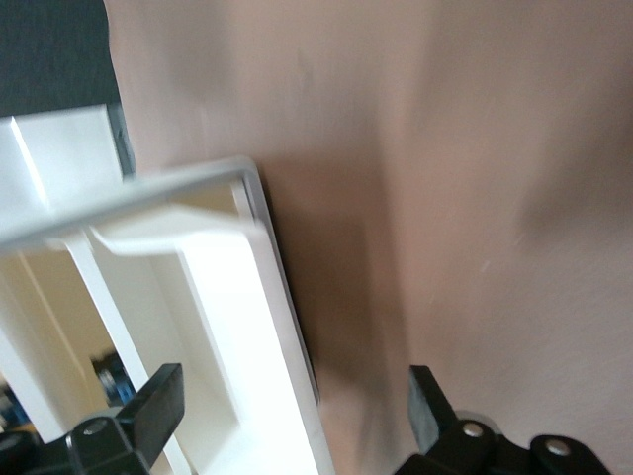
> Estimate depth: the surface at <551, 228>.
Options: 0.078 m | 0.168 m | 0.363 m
0.168 m
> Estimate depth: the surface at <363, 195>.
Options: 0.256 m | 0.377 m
0.256 m
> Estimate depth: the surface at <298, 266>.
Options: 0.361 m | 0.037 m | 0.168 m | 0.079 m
0.361 m
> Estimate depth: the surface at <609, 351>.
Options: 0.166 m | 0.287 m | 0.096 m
0.166 m
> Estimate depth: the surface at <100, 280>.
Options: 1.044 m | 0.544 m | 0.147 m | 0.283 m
0.283 m
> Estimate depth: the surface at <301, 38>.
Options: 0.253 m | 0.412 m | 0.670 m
0.253 m
